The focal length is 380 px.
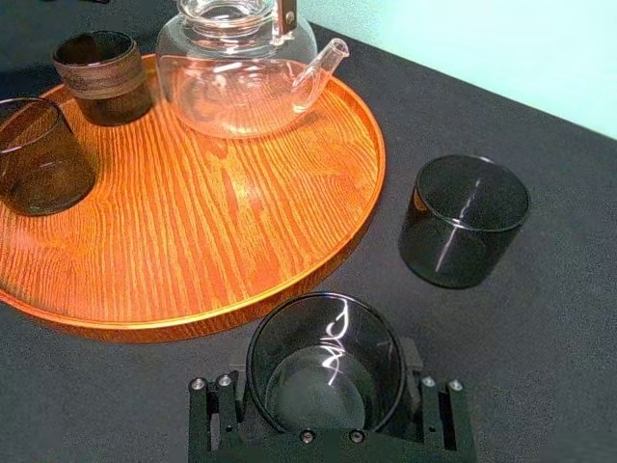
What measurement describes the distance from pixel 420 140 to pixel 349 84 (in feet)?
0.371

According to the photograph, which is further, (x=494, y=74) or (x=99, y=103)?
(x=494, y=74)

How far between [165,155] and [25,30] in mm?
358

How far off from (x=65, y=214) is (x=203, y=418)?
216 mm

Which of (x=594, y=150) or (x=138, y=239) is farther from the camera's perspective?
(x=594, y=150)

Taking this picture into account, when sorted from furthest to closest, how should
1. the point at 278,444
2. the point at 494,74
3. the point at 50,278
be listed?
the point at 494,74, the point at 50,278, the point at 278,444

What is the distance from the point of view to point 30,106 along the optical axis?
277mm

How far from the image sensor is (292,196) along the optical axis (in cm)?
29.2

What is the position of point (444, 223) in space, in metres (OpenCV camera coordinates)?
(0.074, -0.008, 0.208)

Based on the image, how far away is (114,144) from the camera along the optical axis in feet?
1.103

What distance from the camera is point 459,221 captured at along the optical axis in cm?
27.8

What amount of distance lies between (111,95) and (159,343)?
0.754ft

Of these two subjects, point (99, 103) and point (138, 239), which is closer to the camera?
point (138, 239)

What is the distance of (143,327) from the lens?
8.12 inches

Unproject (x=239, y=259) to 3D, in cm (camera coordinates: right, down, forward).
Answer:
(-4.7, 1.5, 25.4)

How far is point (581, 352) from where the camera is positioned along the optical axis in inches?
8.50

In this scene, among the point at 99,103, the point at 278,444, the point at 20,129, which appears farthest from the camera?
the point at 99,103

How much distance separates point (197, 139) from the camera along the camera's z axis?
1.110ft

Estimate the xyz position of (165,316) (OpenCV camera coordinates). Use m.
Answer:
(-0.087, 0.048, 0.227)

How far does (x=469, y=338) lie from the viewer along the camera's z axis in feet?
0.727

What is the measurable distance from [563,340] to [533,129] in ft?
0.707

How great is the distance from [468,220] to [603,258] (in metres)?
0.092

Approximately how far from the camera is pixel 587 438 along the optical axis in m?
0.188
